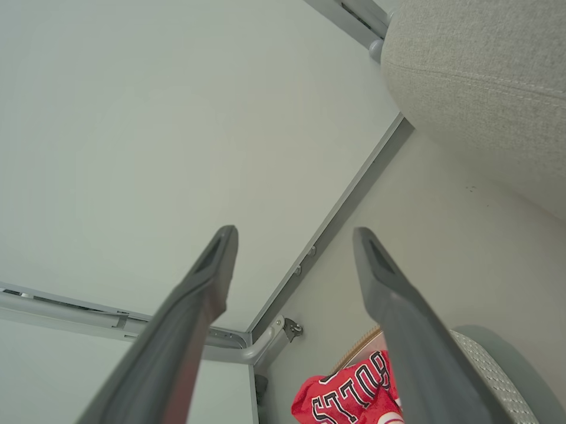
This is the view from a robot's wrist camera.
1. What's the camera depth reading for pixel (196, 331), in cm?
About 7.5 cm
2. Can you tell me which is farther away, pixel (535, 382) or pixel (281, 241)?
Pixel (281, 241)
3. i need the depth for pixel (318, 296)
(Unit: cm)
About 86.8 cm
4. Can you measure pixel (281, 241) to pixel (81, 162), in cm?
About 53.2 cm
